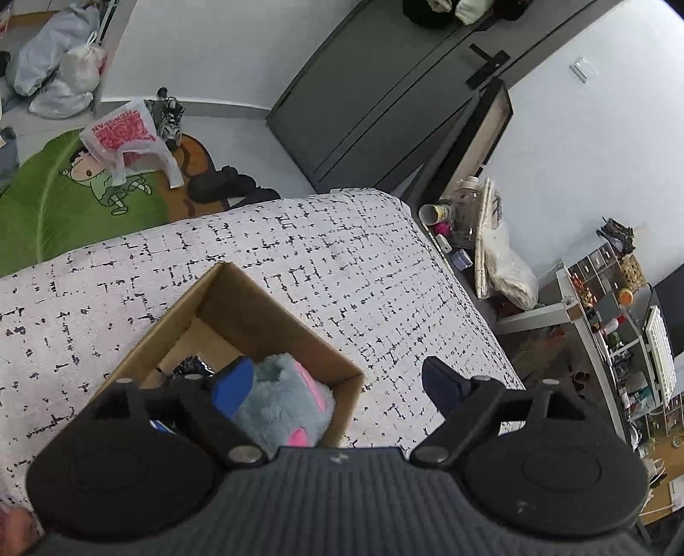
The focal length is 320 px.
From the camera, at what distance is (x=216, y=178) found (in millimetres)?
980

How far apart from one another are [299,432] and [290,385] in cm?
3.5

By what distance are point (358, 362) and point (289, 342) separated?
0.483 feet

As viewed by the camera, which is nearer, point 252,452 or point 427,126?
point 252,452

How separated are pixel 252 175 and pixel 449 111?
2.715 feet

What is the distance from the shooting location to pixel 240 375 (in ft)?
0.401

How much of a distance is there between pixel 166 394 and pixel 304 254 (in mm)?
361

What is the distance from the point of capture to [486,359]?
2.009 ft

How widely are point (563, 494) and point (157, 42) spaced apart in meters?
1.300

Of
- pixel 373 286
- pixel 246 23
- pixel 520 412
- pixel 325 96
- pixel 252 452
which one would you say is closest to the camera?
pixel 252 452

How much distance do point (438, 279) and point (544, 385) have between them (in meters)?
0.594

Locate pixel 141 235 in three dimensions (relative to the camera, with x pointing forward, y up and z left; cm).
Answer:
(28.9, 5.4, 21.0)

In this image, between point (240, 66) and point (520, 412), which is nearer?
point (520, 412)

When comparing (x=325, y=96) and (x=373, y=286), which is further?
(x=325, y=96)

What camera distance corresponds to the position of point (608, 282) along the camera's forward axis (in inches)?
29.70

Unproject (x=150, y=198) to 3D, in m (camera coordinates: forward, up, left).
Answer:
(0.822, 0.267, 0.573)

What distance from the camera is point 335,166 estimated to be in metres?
1.374

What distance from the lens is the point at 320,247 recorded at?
468 millimetres

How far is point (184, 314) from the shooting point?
0.761 ft

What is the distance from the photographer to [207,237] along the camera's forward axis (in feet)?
1.121

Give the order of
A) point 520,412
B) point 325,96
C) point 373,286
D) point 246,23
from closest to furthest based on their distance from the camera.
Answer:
point 520,412 < point 373,286 < point 246,23 < point 325,96

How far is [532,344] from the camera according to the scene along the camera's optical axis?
3.085 ft

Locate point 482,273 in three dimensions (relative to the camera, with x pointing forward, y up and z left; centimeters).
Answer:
(82.8, 3.5, -40.1)
